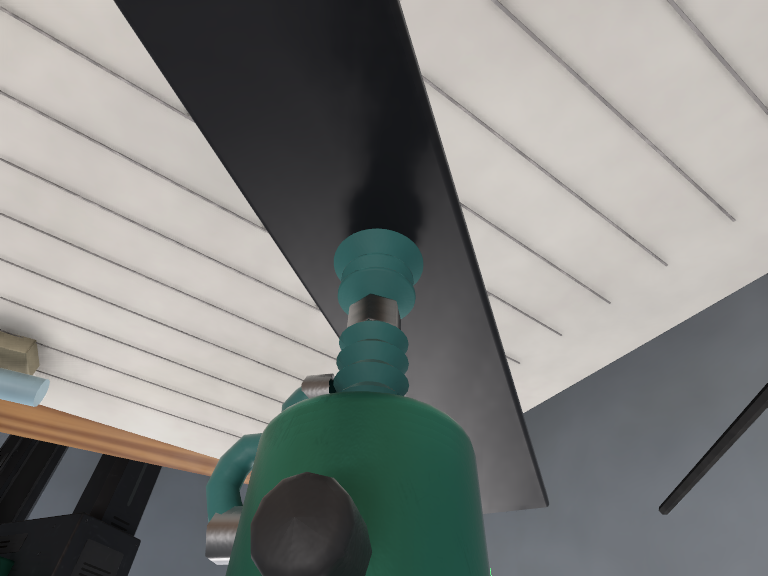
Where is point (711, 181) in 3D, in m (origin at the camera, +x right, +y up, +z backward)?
(0.230, 0.075, -0.315)

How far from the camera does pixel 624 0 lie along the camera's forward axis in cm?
24.3

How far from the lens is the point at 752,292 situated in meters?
0.90

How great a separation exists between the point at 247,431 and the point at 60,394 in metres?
0.22

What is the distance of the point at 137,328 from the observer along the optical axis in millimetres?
442

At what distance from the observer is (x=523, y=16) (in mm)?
250

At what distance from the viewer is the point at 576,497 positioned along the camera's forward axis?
113.0cm

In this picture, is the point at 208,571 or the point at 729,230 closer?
the point at 729,230

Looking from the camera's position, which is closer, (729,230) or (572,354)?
(729,230)

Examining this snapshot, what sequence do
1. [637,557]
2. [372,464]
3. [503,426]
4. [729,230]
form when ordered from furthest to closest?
[637,557]
[729,230]
[503,426]
[372,464]

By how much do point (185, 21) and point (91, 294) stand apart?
1.324 feet

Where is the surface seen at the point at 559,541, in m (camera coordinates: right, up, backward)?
(0.444, -0.641, -1.134)

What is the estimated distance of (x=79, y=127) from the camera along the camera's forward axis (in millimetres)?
302

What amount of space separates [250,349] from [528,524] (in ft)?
3.70

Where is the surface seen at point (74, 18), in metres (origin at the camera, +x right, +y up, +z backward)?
(-0.178, 0.155, -0.257)

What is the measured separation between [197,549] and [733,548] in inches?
74.15

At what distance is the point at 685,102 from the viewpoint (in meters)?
0.28

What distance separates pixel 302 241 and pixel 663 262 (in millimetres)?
348

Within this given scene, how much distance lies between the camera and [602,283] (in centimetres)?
38.3

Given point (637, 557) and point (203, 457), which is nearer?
point (203, 457)

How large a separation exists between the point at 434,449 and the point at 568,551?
128.3 centimetres

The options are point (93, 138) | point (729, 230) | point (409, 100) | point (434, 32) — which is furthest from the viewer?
point (729, 230)

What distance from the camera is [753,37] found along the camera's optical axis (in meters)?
0.25
